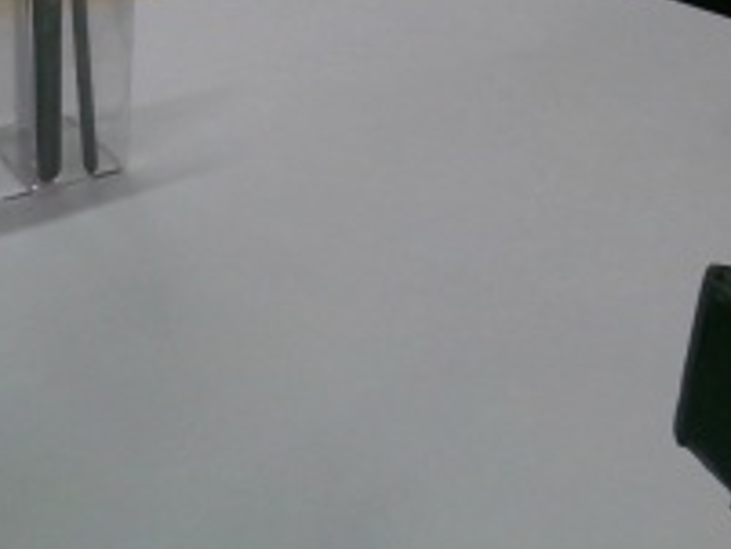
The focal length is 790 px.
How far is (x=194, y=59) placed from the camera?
1.366ft

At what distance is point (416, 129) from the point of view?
0.393m

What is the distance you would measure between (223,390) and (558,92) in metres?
0.310

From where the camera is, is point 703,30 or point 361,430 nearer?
point 361,430

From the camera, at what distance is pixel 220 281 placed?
268 mm

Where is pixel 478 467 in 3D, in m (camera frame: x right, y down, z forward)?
(0.029, 0.053, 0.227)

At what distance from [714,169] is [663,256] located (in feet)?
0.334

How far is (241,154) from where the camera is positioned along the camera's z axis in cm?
34.2

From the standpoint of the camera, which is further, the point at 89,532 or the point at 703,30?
the point at 703,30

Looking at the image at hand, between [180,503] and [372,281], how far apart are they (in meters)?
0.117

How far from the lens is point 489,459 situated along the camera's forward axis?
0.229m

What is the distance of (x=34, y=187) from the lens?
0.281 metres

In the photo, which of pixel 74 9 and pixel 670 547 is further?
pixel 74 9

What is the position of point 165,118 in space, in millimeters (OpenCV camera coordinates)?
(-94, -73, 356)

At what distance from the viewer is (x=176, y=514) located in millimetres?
192

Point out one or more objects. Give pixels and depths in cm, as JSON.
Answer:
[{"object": "pen", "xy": [52, 12], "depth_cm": 24.8}]

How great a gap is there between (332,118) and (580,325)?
163mm

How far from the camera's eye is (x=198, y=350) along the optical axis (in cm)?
23.8
